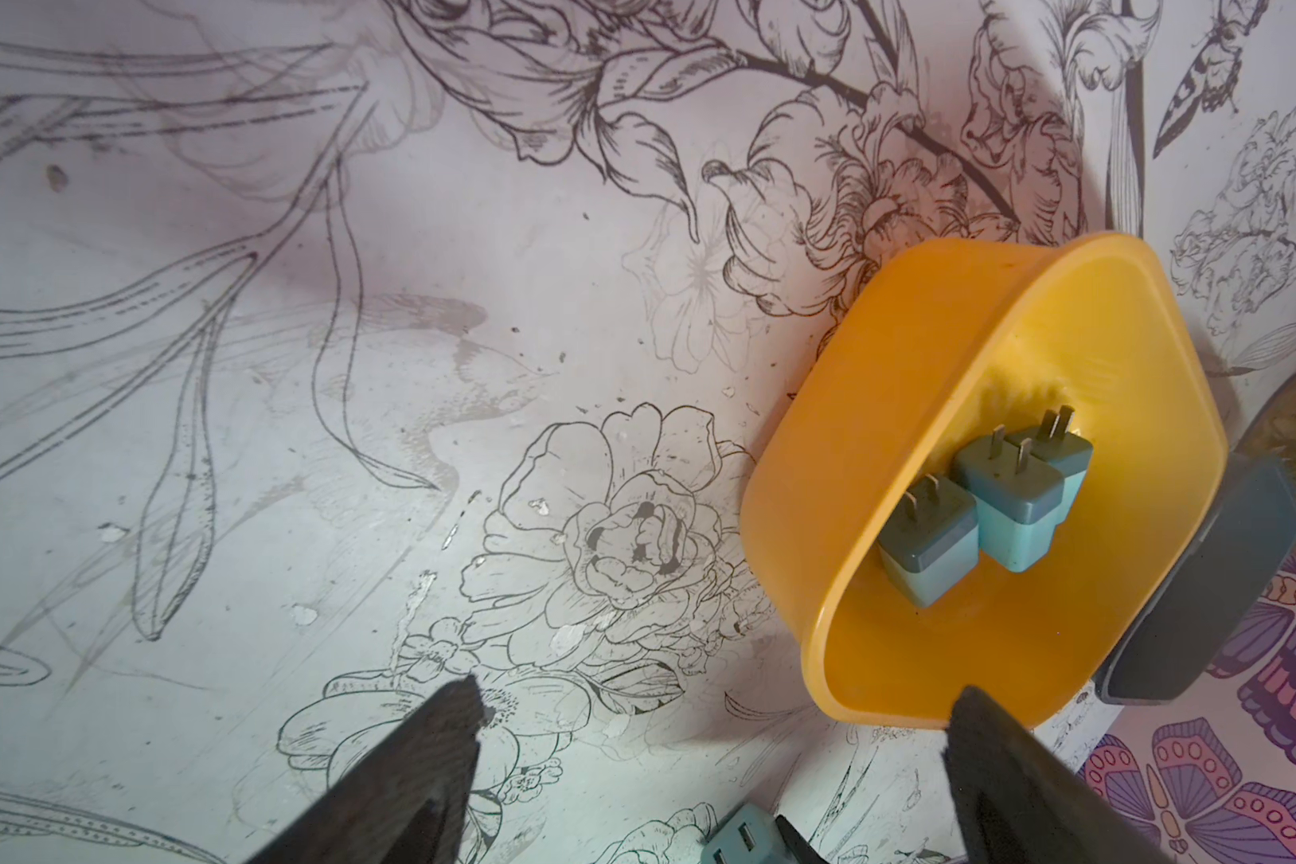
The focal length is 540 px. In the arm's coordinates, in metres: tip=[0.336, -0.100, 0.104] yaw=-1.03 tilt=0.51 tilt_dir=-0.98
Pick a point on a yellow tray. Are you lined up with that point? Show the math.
Yellow tray: pixel (806, 522)
Where the gripper would land: (573, 467)
Error right in the image ≈ 0.057 m
Error up in the image ≈ -0.011 m
Image right, in the arm's axes = (cos(yaw), sin(yaw)) = (cos(-1.03), sin(-1.03)) = (0.515, -0.857)
Image up, in the arm's axes = (-sin(yaw), cos(yaw)) = (0.857, 0.515)
Move = error right × image right + error up × image up = 0.057 × (0.515, -0.857) + (-0.011) × (0.857, 0.515) = (0.020, -0.055) m
Target = tip + move = (0.336, -0.100) + (0.020, -0.055) = (0.356, -0.155) m
Length of the move = √(0.020² + (-0.055)²) = 0.059 m
Lined up (within 0.02 m)? 0.059 ≥ 0.02, so no
